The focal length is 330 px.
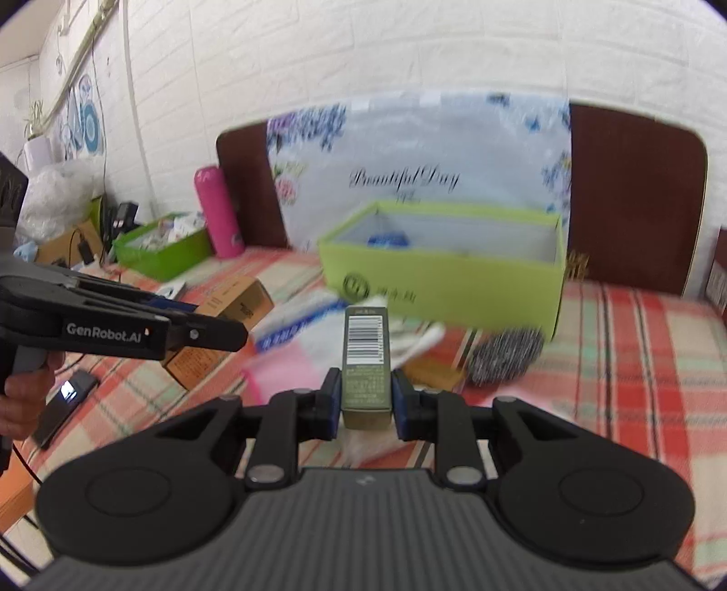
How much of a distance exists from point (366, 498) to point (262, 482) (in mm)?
20

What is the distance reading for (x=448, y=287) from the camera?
1.115 ft

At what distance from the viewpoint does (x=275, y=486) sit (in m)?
0.054

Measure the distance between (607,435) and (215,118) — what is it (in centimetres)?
81.1

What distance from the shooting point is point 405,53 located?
390 millimetres

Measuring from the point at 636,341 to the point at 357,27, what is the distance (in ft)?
1.841

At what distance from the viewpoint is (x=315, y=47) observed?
0.435 meters

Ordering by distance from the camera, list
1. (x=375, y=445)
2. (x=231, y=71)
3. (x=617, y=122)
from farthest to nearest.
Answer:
(x=231, y=71) → (x=617, y=122) → (x=375, y=445)

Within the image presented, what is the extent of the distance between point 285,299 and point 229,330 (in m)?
0.317

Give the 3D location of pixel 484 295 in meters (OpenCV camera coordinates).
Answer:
(0.120, 0.001, 0.323)

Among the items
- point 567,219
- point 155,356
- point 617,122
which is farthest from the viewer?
point 567,219

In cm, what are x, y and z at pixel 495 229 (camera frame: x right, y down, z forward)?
(18.0, -8.8, 43.2)

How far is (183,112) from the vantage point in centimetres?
62.7

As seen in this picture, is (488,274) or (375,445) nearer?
(375,445)

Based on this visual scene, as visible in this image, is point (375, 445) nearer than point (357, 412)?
No

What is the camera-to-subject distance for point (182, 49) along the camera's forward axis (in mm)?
536

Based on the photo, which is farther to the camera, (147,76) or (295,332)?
(147,76)

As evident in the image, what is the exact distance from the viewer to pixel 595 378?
0.262 m

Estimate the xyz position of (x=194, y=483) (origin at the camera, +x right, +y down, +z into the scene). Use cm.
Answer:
(-3.1, 3.4, 4.9)

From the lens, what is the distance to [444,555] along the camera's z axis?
0.037 m

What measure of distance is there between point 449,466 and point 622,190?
0.444m

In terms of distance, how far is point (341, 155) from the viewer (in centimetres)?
49.3

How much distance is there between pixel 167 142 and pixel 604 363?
97.9cm
